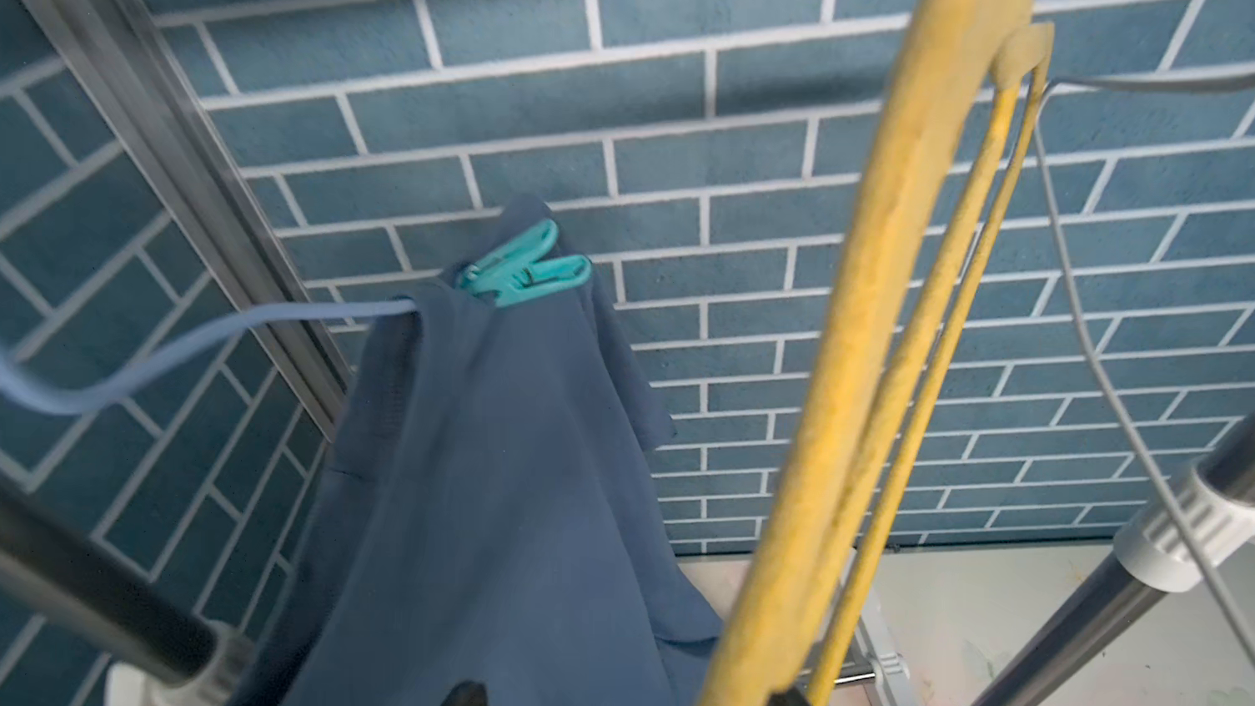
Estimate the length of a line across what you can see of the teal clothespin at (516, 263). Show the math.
Actual span ≈ 2.5 cm
Opposite edges: (505, 243), (537, 297)
Span in pixels = √((537 − 505)² + (297 − 243)²) = 63 px
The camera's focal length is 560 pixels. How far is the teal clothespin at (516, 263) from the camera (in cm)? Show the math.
Depth = focal length × actual span / span in pixels = 560 × 2.5 / 63 = 22.2 cm
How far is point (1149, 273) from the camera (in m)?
0.382
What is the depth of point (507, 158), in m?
0.350
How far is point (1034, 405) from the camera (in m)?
0.469
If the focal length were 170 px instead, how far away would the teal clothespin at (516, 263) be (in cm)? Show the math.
Depth = focal length × actual span / span in pixels = 170 × 2.5 / 63 = 6.7 cm
